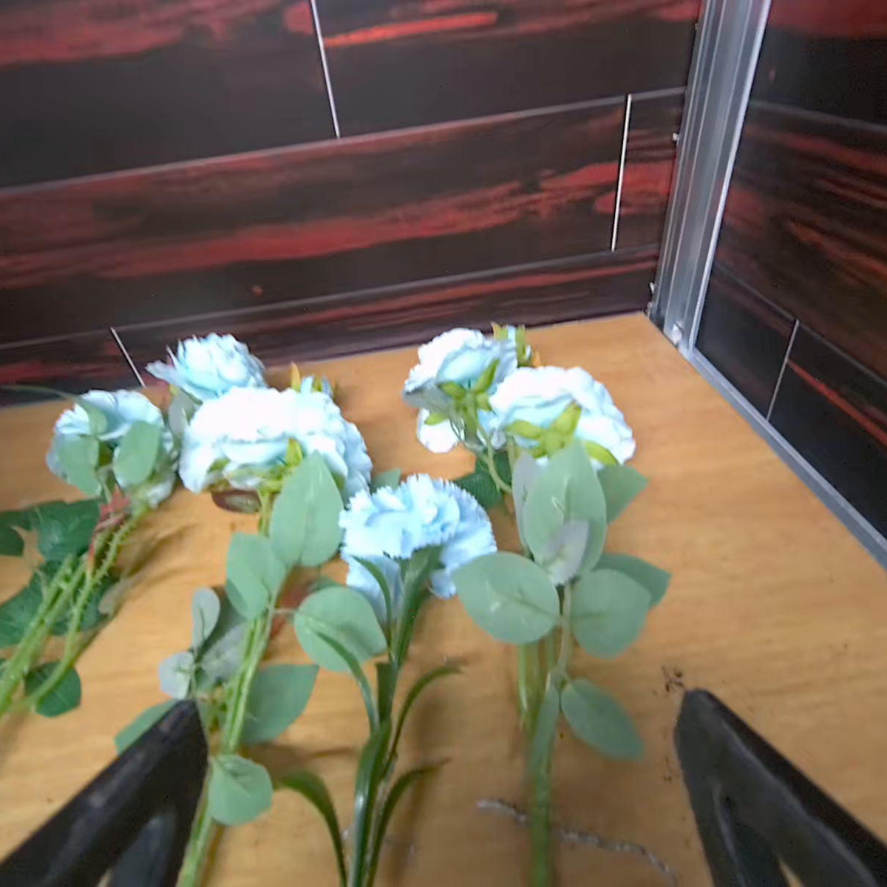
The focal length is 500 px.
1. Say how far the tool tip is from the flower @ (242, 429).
7.7 in.
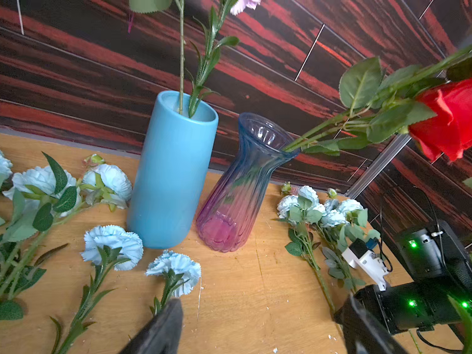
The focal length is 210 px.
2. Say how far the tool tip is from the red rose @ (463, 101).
8.1 in.
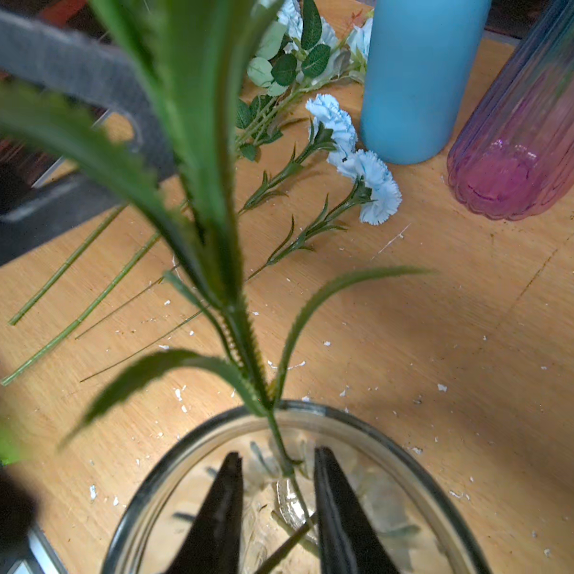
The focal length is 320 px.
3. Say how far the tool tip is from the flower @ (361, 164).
10.8 in.
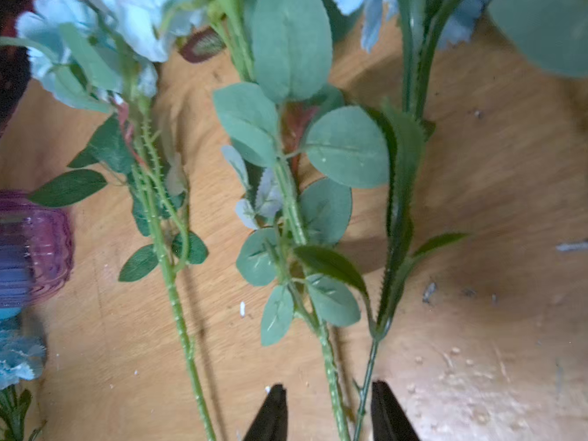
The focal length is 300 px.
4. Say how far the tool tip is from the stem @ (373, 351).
1.5 in.
